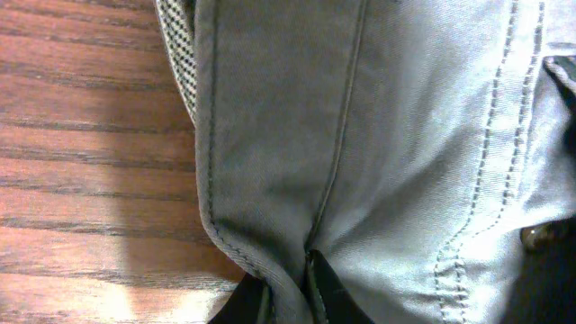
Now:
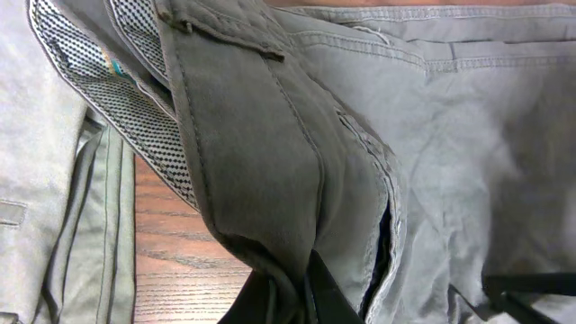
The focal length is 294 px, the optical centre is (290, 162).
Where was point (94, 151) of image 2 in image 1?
out of view
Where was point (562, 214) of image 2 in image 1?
out of view
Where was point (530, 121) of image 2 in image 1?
out of view
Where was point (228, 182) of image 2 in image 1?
moved
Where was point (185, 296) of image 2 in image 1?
out of view
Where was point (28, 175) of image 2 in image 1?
out of view
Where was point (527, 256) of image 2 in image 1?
out of view
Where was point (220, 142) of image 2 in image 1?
moved
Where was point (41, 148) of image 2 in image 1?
out of view
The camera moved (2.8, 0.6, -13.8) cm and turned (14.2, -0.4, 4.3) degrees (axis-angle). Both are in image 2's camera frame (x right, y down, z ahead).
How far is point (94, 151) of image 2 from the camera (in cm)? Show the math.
Same point in image 1: out of view, so can't triangulate
Depth ≈ 19.9 cm
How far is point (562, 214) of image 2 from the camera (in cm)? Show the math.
Same point in image 1: out of view, so can't triangulate
Depth ≈ 26.3 cm
